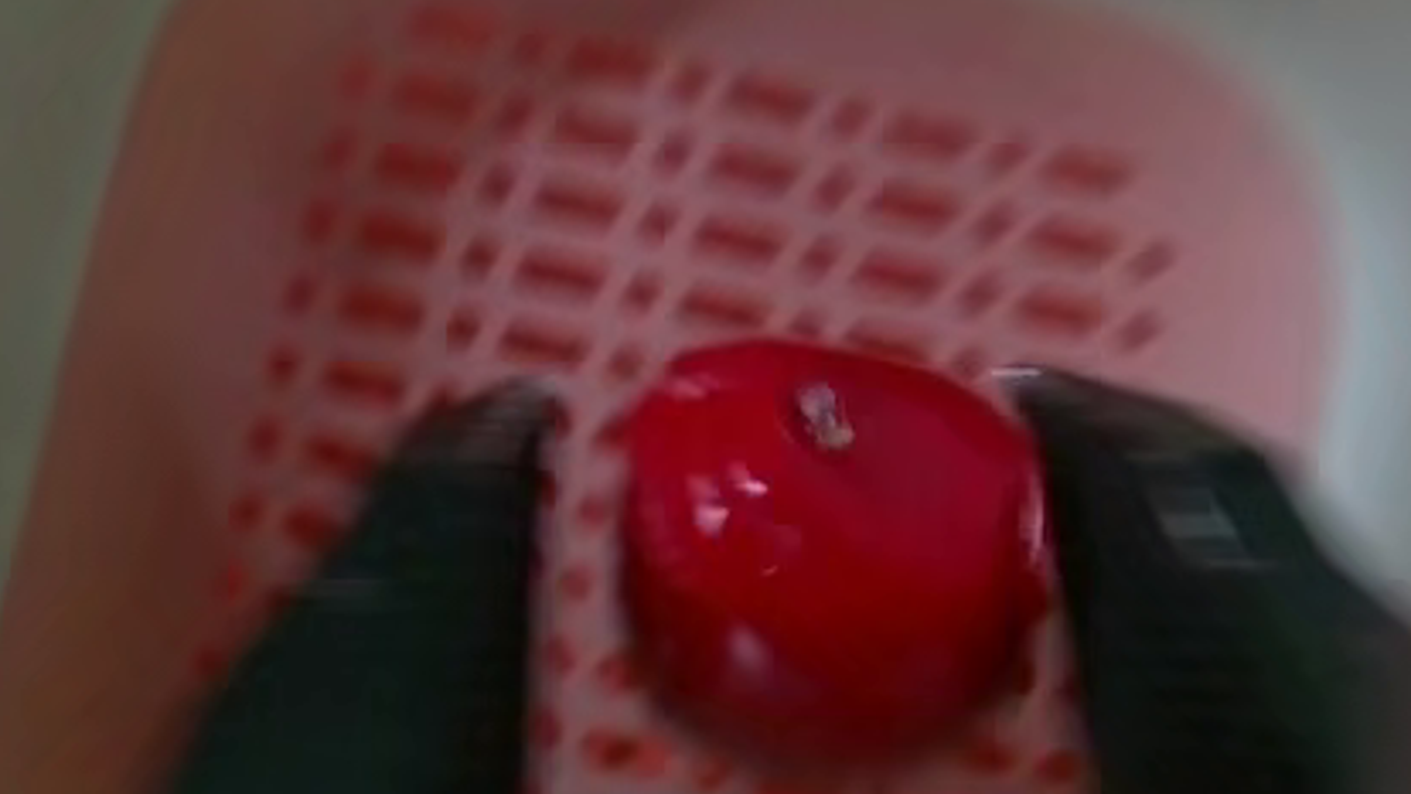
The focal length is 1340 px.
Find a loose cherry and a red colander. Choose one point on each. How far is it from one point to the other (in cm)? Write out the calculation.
Loose cherry: pixel (840, 550), depth: about 8.3 cm
Red colander: pixel (700, 138), depth: about 13.6 cm
Offset in the image plane: about 3.3 cm
Depth offset = 13.6 - 8.3 = 5.3 cm
Straight-line distance = sqrt(offset in the image plane^2 + depth offset^2) = sqrt(3.3^2 + 5.3^2) = 6.2 cm
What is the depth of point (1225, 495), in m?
0.074
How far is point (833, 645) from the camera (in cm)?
8.3
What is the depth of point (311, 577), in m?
0.070
